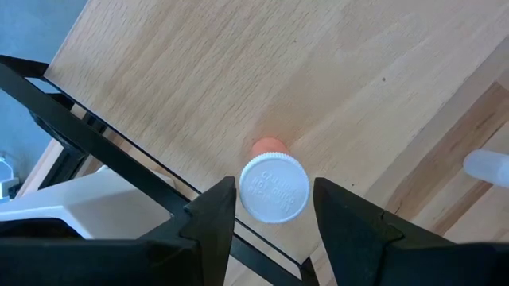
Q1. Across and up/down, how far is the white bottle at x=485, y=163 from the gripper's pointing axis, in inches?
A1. right by 9.4 inches / down by 2.3 inches

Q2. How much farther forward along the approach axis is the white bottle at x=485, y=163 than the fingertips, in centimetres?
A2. around 15.7 centimetres

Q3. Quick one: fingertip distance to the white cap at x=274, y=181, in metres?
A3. around 0.017 metres

